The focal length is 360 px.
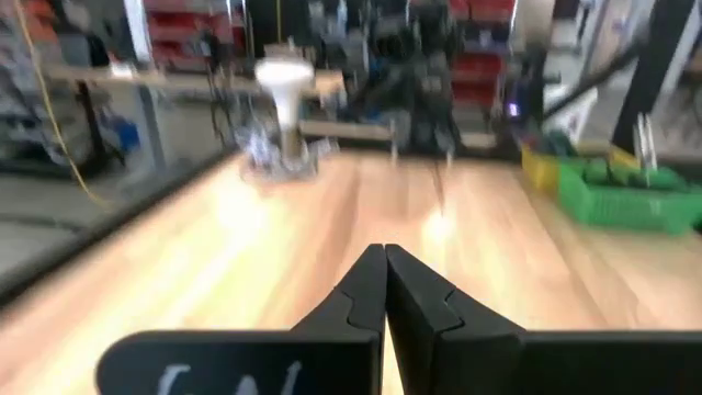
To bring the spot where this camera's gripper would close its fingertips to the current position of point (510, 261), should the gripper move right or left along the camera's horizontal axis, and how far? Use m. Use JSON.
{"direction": "right", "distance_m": 0.167}

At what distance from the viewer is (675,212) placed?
17.33 inches

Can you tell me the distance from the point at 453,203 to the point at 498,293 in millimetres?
198

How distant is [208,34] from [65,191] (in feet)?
5.052

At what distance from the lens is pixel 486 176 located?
63.3 centimetres

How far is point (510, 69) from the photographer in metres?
3.709

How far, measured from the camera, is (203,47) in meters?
2.070

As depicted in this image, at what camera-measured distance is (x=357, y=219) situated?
472mm

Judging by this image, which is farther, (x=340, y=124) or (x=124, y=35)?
(x=124, y=35)

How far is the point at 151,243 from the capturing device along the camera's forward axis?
408mm

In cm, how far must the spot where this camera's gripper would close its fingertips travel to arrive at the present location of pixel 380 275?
2.8

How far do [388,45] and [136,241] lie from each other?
0.424 m

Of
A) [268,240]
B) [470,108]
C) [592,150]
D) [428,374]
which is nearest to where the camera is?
[428,374]

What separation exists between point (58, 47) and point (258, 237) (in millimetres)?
2637

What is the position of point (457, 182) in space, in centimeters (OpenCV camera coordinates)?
(17.6, -3.1, 60.2)

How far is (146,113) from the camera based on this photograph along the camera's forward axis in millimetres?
2586

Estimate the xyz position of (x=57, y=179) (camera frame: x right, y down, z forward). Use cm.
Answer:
(-222.0, -16.0, 263.4)

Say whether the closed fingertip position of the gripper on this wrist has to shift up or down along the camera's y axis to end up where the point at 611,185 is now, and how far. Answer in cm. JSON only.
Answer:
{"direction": "up", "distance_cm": 3.9}

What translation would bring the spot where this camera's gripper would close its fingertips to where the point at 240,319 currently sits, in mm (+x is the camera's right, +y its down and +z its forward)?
(-108, 84, 197)

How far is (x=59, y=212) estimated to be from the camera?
7.258 feet

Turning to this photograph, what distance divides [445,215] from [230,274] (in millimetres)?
290

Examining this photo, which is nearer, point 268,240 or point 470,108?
point 268,240

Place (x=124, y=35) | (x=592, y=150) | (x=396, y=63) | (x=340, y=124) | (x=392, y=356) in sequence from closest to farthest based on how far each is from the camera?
1. (x=392, y=356)
2. (x=396, y=63)
3. (x=592, y=150)
4. (x=340, y=124)
5. (x=124, y=35)

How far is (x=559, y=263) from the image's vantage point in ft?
1.304

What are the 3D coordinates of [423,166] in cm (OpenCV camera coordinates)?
(13.2, -6.5, 67.0)

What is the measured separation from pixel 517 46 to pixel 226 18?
338.6 cm
